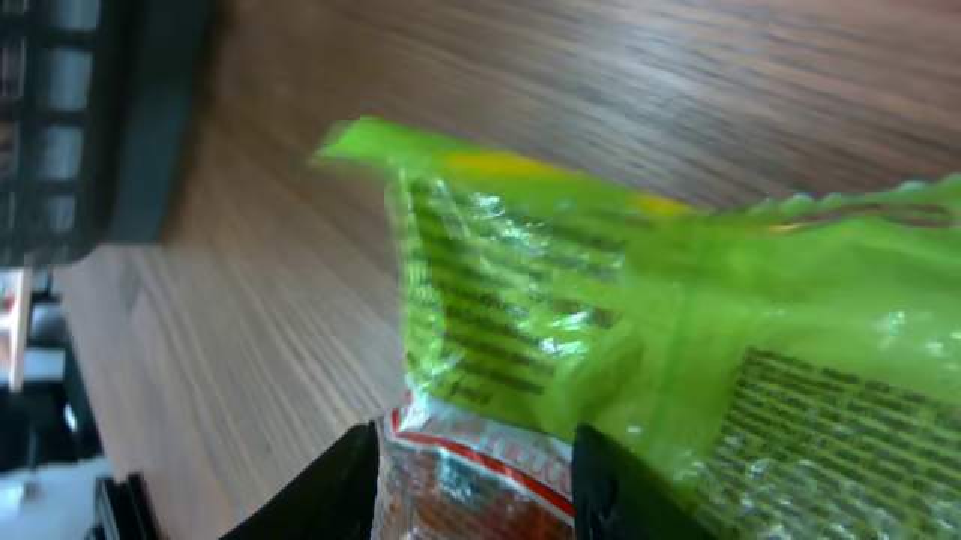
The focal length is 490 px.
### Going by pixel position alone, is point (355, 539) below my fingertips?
Yes.

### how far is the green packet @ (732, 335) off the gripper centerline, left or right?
Approximately 4.2 cm right.

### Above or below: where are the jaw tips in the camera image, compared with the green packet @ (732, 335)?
In the camera image, the jaw tips are below the green packet @ (732, 335).

